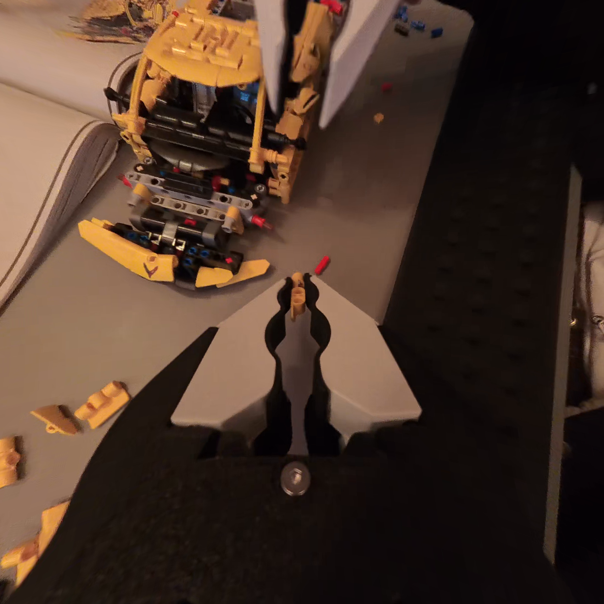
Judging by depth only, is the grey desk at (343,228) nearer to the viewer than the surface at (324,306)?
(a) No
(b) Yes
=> a
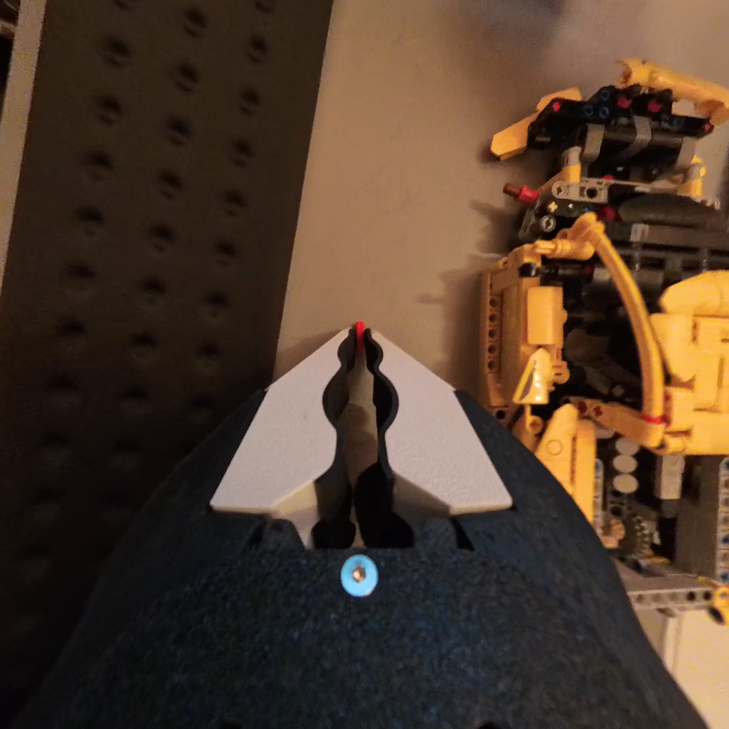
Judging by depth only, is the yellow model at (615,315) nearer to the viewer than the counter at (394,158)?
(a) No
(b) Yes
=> b
